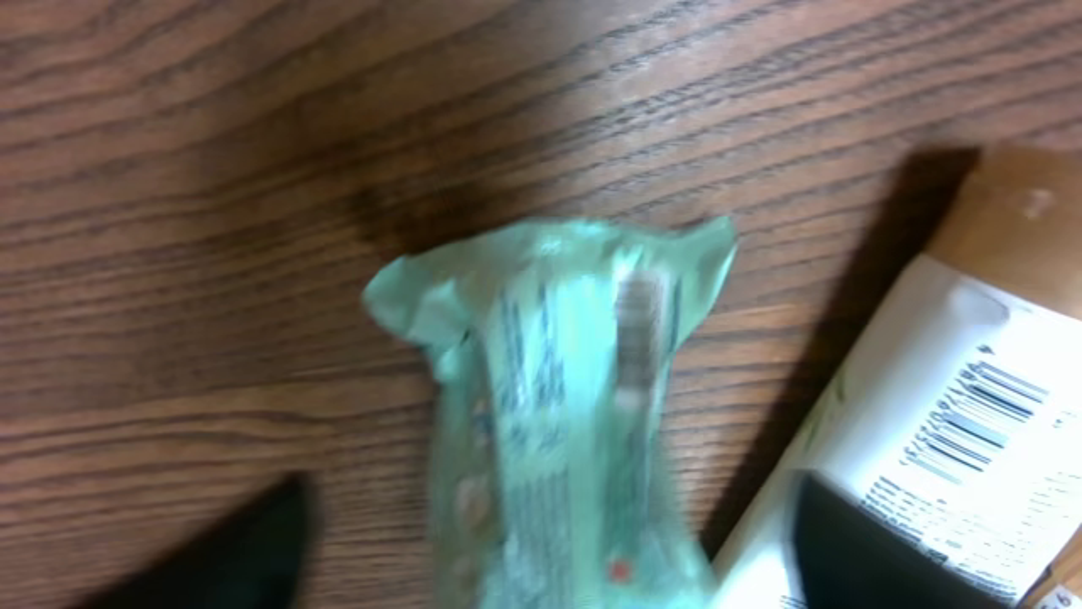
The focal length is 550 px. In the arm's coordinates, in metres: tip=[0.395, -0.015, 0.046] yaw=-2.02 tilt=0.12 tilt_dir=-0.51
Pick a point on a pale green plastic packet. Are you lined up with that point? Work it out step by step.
Pale green plastic packet: pixel (550, 310)
Spot straight below the gripper: (538, 432)
Error right in the picture ≈ 0.002 m
Error up in the picture ≈ 0.026 m
Picture right, in the arm's axes = (cos(yaw), sin(yaw)) = (cos(-2.02), sin(-2.02)) = (-0.434, -0.901)
Picture up, in the arm's axes = (-sin(yaw), cos(yaw)) = (0.901, -0.434)
Move = error right * picture right + error up * picture up = 0.002 * (-0.434, -0.901) + 0.026 * (0.901, -0.434) = (0.023, -0.013) m
Target = tip + move = (0.395, -0.015) + (0.023, -0.013) = (0.418, -0.028) m
Distance to move = sqrt(0.023^2 + (-0.013)^2) = 0.026 m
Lined up (within 0.02 m)? 0.026 >= 0.02, so no
